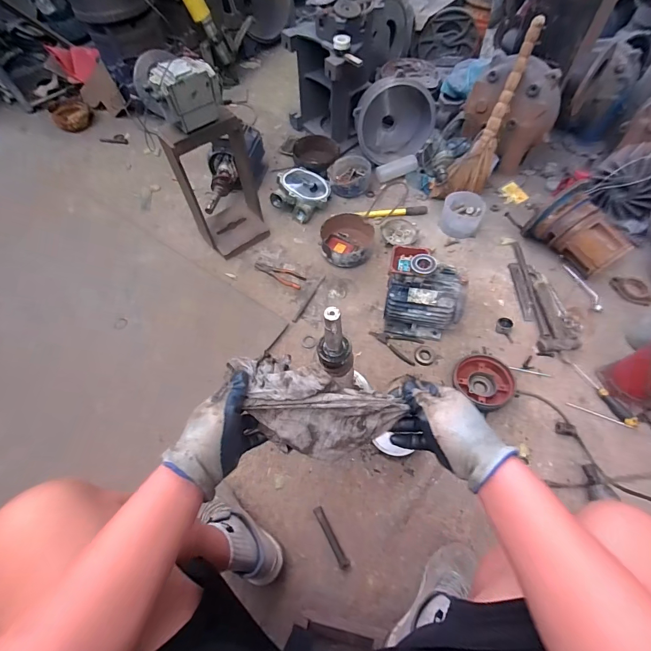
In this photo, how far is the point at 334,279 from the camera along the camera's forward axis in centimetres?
130.0

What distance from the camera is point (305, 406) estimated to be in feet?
1.631

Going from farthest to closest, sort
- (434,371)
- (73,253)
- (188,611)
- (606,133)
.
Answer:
(606,133)
(73,253)
(434,371)
(188,611)

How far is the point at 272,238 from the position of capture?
55.77 inches

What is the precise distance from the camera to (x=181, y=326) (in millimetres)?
1194

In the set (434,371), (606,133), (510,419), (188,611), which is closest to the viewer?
(188,611)

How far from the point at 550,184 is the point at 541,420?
3.724ft

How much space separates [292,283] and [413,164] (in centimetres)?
77.1

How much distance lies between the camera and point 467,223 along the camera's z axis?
1393 millimetres

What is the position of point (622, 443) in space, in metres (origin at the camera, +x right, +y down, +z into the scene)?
(0.834, 0.332, 1.014)

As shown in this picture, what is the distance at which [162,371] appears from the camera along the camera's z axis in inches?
44.07

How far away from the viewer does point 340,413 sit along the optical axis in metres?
0.500

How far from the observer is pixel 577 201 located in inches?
47.97

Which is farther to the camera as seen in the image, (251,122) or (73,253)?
(251,122)

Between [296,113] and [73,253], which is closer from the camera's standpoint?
[73,253]

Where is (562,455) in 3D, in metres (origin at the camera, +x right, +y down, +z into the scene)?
(0.643, 0.352, 0.983)

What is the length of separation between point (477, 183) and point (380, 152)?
0.485m

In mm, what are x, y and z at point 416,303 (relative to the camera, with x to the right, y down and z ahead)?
(266, -64, 1062)

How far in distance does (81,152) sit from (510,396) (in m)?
2.062

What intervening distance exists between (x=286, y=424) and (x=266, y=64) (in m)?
2.336

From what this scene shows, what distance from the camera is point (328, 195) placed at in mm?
1478

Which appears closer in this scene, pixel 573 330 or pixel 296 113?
pixel 573 330

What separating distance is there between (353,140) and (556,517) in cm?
167.1
